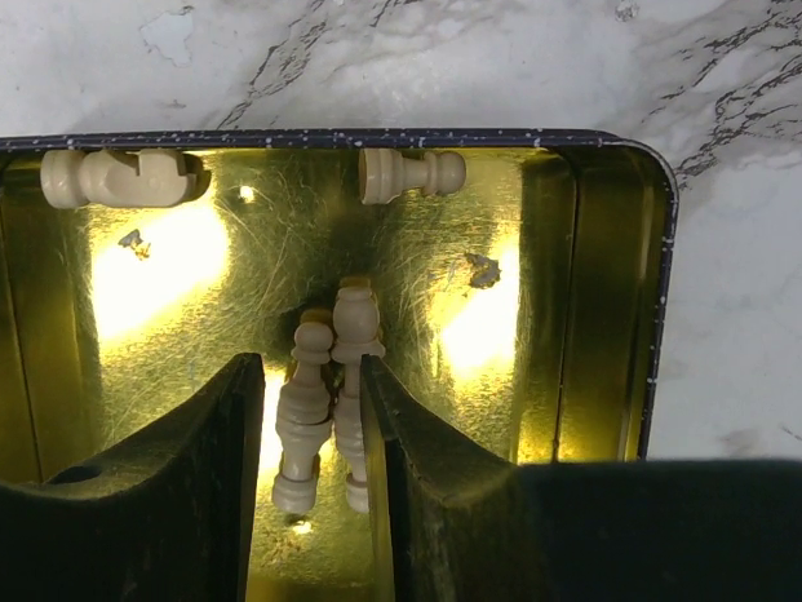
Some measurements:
Measured left/right from the fingertips, the carried pawn at (301, 426) sits 0.003 meters left.
In this image, the depth of the carried pawn at (301, 426) is roughly 0.161 meters.
The lateral correction needed for the beige pawn at (393, 175) is to the right.
